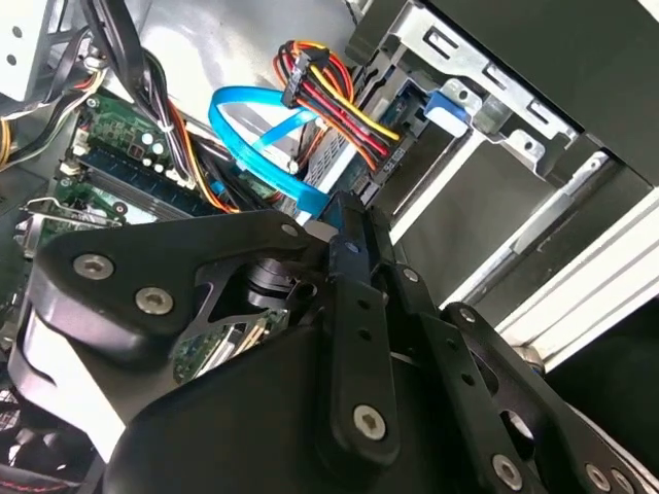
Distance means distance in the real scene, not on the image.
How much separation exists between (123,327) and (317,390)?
3.4 cm

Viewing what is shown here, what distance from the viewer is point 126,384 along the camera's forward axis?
65 mm

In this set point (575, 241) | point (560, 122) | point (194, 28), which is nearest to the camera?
point (560, 122)

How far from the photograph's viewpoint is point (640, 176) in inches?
6.11

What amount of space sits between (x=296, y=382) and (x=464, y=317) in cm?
6.4

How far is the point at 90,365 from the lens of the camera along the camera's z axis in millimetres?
64

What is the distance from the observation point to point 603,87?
5.43 inches

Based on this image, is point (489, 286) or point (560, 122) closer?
point (560, 122)

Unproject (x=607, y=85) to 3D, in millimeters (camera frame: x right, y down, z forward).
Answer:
(95, -54, 138)

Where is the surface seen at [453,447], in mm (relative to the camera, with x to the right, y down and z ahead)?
(22, 35, 71)

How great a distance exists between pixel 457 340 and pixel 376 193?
0.319 feet

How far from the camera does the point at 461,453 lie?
0.068m

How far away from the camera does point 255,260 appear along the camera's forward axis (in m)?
0.102

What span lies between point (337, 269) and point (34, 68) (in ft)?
0.439

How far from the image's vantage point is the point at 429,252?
10.83 inches

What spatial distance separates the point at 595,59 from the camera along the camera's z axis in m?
0.133

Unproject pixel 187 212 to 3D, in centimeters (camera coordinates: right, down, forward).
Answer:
(-10.4, -2.4, 30.6)

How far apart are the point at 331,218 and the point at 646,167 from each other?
4.81 inches

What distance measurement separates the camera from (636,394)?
59.1 centimetres

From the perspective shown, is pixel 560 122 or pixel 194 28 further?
pixel 194 28

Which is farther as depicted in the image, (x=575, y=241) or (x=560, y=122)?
(x=575, y=241)

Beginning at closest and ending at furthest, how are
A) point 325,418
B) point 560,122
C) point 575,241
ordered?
1. point 325,418
2. point 560,122
3. point 575,241

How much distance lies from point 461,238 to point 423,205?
76 mm
